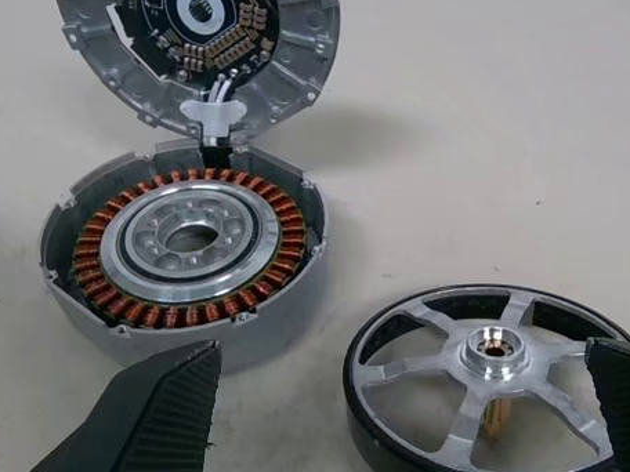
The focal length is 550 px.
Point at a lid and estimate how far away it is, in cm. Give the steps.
Position in the image: (216, 50)
Edges: (82, 54), (335, 54)
Size in pixels = 335 - 82 = 253 px
Real size ~ 8.7 cm
Depth = focal length * real size / size in pixels = 550 * 8.7 / 253 = 18.9 cm
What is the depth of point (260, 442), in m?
0.158
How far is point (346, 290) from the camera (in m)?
0.197
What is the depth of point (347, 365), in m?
0.152
